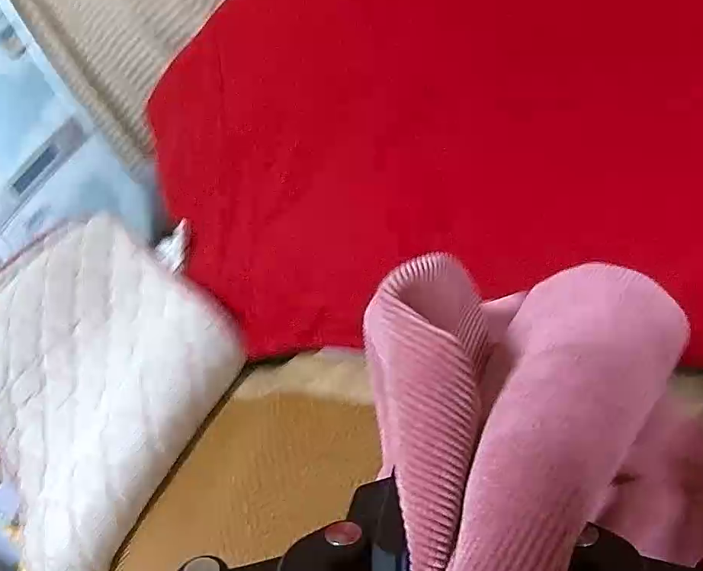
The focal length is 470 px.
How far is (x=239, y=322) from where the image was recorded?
71.4 cm

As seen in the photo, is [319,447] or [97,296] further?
[97,296]

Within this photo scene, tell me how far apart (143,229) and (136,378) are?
2.506 feet

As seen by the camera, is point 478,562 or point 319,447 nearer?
point 478,562

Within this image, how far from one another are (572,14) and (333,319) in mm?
404

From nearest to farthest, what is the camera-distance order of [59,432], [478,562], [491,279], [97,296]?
[478,562] → [491,279] → [59,432] → [97,296]

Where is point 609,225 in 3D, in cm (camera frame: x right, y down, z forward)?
(18.7, -4.7, 30.5)

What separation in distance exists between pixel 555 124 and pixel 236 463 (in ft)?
1.50

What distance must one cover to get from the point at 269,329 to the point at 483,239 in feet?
1.17

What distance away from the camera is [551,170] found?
333 mm

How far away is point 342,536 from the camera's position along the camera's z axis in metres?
0.07

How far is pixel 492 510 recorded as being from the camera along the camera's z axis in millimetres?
65

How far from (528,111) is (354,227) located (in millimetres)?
231

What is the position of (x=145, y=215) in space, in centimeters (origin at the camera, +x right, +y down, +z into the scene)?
(-61.2, -20.6, 127.2)

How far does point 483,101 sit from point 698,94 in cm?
18.0

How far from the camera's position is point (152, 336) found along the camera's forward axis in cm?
66.5

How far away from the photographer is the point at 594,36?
0.924 ft

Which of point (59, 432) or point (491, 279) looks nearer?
point (491, 279)

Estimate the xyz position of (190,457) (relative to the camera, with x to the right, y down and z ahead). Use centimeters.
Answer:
(-22.0, 21.7, 56.3)

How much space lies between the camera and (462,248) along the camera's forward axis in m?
0.41

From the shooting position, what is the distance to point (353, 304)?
1.723 feet

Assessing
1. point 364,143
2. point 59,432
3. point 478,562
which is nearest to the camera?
point 478,562

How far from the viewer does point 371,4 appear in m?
0.43
